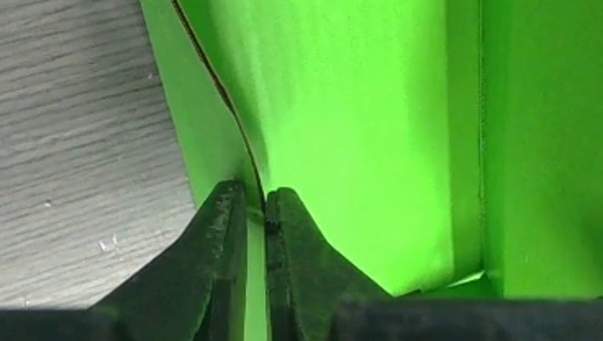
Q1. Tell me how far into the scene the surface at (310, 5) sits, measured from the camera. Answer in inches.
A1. 6 inches.

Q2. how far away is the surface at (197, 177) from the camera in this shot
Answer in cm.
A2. 16 centimeters.

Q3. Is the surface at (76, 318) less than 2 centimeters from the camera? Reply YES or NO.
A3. NO.

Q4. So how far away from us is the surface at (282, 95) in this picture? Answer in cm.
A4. 15 centimeters.

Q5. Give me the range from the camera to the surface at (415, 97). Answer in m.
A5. 0.17 meters.

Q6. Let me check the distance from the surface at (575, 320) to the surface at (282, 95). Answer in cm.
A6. 12 centimeters.

